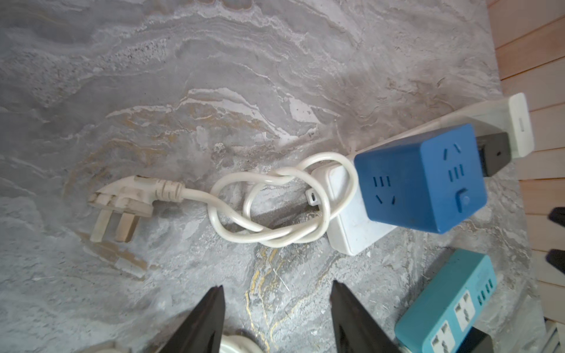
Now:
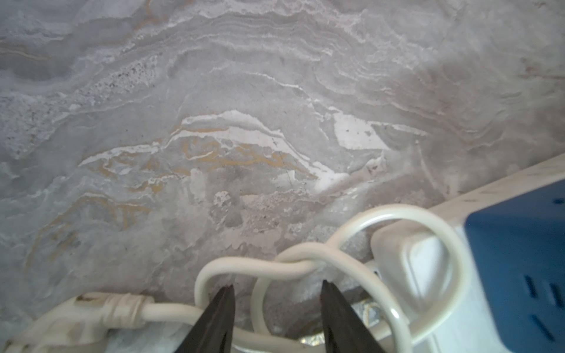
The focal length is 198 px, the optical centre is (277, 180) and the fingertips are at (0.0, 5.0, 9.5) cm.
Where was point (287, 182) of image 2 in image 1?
[261, 139]
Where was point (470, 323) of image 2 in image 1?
[356, 209]
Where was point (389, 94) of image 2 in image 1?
[321, 89]
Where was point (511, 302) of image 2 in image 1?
[370, 192]
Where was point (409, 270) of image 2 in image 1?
[329, 183]
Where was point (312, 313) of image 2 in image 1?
[278, 219]
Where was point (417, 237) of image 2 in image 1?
[333, 166]
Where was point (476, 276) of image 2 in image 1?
[358, 185]
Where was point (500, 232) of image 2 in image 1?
[366, 159]
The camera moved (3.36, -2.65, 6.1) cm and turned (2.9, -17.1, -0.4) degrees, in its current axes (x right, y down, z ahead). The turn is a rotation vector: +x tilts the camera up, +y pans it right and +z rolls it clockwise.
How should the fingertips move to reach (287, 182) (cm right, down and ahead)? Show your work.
Match in image 1: (261, 139)
Lens distortion: small
Without the rotation = (261, 139) rotated by (-2.9, 17.1, 0.4) degrees = (321, 149)
Disparity in x = 321 - 287 = 34 px
Pixels from centre = 321 - 277 = 44 px
Depth = (focal length * move right - pixels from centre * move ahead) / disparity = (198 * 3.36 - 44 * 6.1) / 34 = (665.28 - 268.4) / 34 = 396.88 / 34 = 11.7 cm
Right of the camera = (x - centre x) * depth / focal length = (287 - 277) * 11.7 / 198 = 0.6 cm
Down from the camera = (y - centre y) * depth / focal length = (182 - 180) * 11.7 / 198 = 0.1 cm
From the fingertips = (right, down, depth) - fingertips = (0.6, 0.1, 11.7) - (0.0, 5.0, 9.5) = (0.6, -4.9, 2.2) cm
If I closed now, would that point be between the fingertips? no
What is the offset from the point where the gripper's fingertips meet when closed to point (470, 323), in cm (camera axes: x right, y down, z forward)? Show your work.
Match in image 1: (356, 209)
Lens distortion: small
Without the rotation = (356, 209) rotated by (-2.9, 17.1, 0.4) degrees = (438, 227)
Disparity in y = 227 - 323 = -96 px
Pixels from centre = 227 - 180 = 47 px
Depth = (focal length * move down - pixels from centre * move ahead) / disparity = (198 * (-2.65) - 47 * 6.1) / (-96) = (-524.7 - 286.7) / (-96) = -811.4 / (-96) = 8.5 cm
Right of the camera ≈ 8.3 cm
Down from the camera ≈ 5.8 cm
From the fingertips = (right, down, depth) - fingertips = (8.3, 5.8, 8.5) - (0.0, 5.0, 9.5) = (8.3, 0.8, -1.0) cm
If I closed now, would that point be between the fingertips? no
